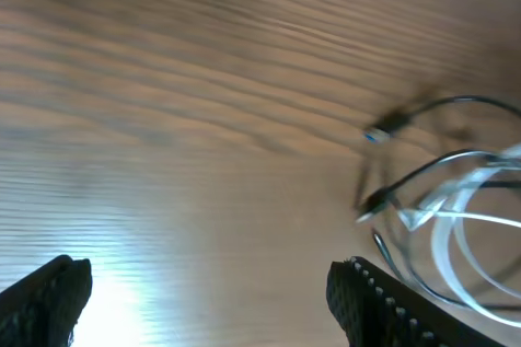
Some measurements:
Prompt: Along the direction of approach, how far does the small plug at 382,129 lie ahead of the tips?
Response: 20.8 centimetres

Prompt: sideways offset the small plug at 382,129 vs gripper
Response: 14.5 centimetres to the right

